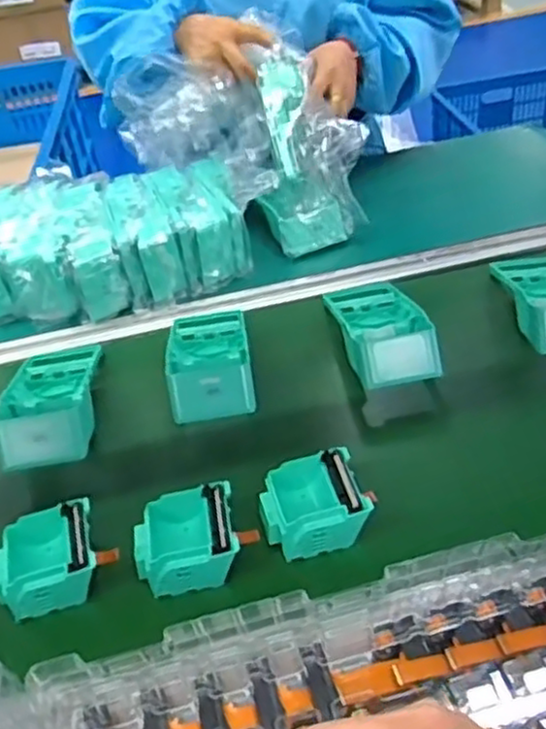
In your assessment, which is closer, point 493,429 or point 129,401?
point 493,429

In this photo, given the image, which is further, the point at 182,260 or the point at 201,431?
the point at 182,260

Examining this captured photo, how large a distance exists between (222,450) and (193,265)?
273 mm

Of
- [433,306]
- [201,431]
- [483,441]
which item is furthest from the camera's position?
[433,306]

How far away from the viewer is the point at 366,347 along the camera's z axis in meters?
0.680

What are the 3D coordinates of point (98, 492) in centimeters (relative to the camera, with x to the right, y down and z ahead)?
(-15.8, 11.8, 63.2)

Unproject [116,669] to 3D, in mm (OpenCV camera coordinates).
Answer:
(-90, 177, 394)

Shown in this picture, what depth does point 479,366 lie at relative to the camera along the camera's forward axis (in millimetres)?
733

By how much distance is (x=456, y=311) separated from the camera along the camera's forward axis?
812mm

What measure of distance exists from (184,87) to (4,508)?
576 millimetres

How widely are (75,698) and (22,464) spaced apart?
290 mm

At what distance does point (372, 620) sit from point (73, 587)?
0.787 ft

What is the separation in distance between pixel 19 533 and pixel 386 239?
808 millimetres

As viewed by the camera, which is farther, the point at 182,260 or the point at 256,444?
the point at 182,260

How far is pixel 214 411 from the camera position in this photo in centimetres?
66.2

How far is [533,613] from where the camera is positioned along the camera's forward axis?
42.1 cm

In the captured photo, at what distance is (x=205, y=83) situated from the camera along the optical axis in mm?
916

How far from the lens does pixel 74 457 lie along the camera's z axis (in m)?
0.642

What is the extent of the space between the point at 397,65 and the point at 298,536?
0.744m

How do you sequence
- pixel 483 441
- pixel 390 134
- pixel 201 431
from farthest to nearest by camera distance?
1. pixel 390 134
2. pixel 201 431
3. pixel 483 441

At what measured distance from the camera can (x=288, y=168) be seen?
89.2cm

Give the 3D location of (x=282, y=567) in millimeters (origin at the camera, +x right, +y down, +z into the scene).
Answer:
(8, 161, 541)

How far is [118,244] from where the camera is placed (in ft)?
2.676
